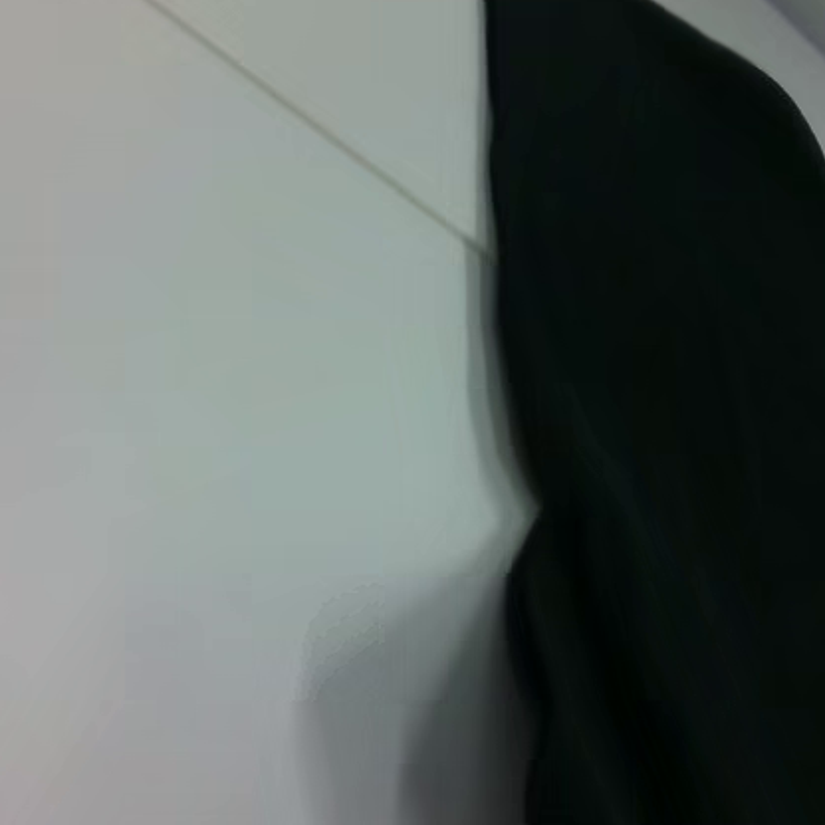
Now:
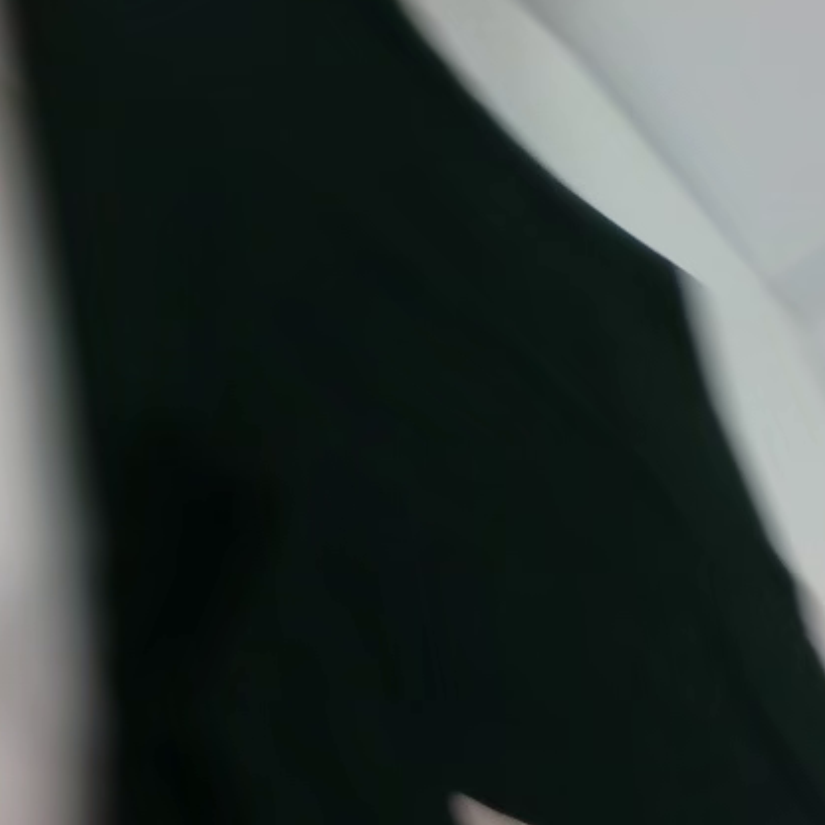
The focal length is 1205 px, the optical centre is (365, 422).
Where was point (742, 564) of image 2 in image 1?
out of view
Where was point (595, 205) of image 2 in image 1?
out of view
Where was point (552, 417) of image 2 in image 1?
out of view
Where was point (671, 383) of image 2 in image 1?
out of view
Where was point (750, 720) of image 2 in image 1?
out of view
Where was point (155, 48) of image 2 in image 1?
[619, 240]
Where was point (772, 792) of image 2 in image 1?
out of view
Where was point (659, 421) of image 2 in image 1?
out of view
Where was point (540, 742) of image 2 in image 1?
out of view
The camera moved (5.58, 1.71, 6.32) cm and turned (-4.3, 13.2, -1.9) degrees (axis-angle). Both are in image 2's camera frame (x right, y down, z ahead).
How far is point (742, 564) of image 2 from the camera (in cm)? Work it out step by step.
In image 1: out of view, so can't triangulate
Depth by eye ~ 58.5 cm
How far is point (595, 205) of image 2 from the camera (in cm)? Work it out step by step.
In image 1: out of view, so can't triangulate
Depth by eye ~ 75.6 cm
